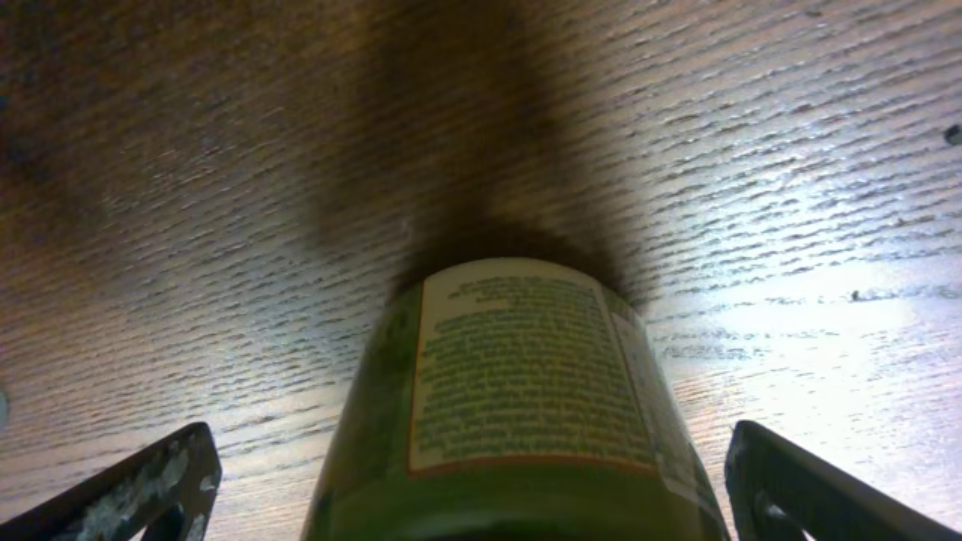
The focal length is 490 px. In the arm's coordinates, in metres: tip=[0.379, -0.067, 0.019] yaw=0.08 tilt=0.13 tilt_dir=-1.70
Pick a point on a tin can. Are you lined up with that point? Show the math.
Tin can: at (513, 438)
Going straight down, the gripper lands at: (480, 351)
Error right in the picture ≈ 0.005 m
Error up in the picture ≈ 0.029 m (as if seen from straight overhead; perspective puts the point's pixel below the landing spot)
Picture right, in the arm's axes = (cos(yaw), sin(yaw)) = (cos(0.08), sin(0.08)) = (0.997, 0.080)
Picture up, in the arm's axes = (-sin(yaw), cos(yaw)) = (-0.080, 0.997)
Move = error right × picture right + error up × picture up = 0.005 × (0.997, 0.080) + 0.029 × (-0.080, 0.997) = (0.003, 0.029) m
Goal = tip + move = (0.379, -0.067) + (0.003, 0.029) = (0.382, -0.038) m
Length of the move = √(0.003² + 0.029²) = 0.029 m
Lined up (within 0.02 m)? 0.029 ≥ 0.02, so no
